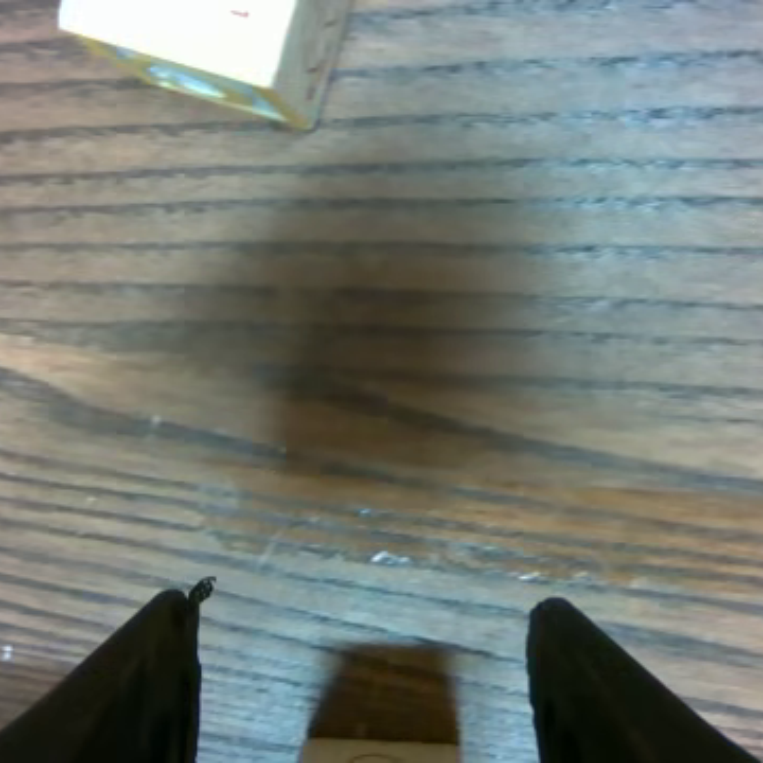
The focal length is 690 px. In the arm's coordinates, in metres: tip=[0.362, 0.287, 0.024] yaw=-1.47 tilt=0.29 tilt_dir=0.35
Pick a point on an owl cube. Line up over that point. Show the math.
Owl cube: at (240, 54)
Spot straight below the gripper: (393, 547)
Gap right in the picture ~ -0.017 m
Gap up in the picture ~ 0.076 m
Picture right, in the arm's axes = (cos(yaw), sin(yaw)) = (cos(-1.47), sin(-1.47)) = (0.101, -0.995)
Picture up, in the arm's axes = (-sin(yaw), cos(yaw)) = (0.995, 0.101)
Move = gap right * picture right + gap up * picture up = -0.017 * (0.101, -0.995) + 0.076 * (0.995, 0.101) = (0.074, 0.025) m
Target = tip + move = (0.362, 0.287) + (0.074, 0.025) = (0.436, 0.312) m
Distance to move = sqrt(0.074**2 + 0.025**2) = 0.078 m
Lined up already (within 0.02 m)? 0.078 >= 0.02, so no
